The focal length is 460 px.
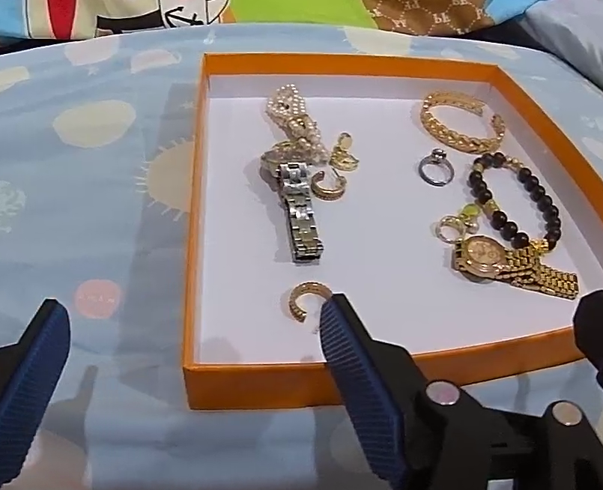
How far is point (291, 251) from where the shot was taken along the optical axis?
7.68 inches

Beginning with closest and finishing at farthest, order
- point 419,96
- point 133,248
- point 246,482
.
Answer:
1. point 246,482
2. point 133,248
3. point 419,96

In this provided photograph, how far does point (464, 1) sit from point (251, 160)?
0.346 m

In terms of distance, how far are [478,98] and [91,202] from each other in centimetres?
26.7

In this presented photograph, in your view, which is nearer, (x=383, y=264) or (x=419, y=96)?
(x=383, y=264)

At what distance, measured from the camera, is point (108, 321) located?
161mm

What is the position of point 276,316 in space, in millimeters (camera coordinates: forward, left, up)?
(171, 9, -27)

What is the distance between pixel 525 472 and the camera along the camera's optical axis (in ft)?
0.239

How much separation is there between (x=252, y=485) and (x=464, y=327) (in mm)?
100

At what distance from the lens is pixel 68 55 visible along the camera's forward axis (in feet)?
0.995

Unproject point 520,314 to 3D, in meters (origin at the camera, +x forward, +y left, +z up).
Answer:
(0.183, -0.096, -0.032)

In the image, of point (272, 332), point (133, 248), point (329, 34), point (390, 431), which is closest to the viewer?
point (390, 431)

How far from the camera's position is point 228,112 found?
0.870ft

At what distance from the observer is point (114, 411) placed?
137 millimetres

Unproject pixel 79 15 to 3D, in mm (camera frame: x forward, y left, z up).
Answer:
(366, 207, 221)

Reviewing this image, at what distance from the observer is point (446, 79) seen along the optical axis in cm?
30.2

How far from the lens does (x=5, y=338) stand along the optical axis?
146 millimetres

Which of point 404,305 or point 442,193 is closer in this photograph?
point 404,305

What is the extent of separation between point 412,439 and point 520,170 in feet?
0.713

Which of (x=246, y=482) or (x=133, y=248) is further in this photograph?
(x=133, y=248)

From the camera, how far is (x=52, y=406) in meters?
0.134

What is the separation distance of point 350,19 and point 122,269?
1.230ft

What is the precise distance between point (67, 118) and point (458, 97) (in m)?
0.261
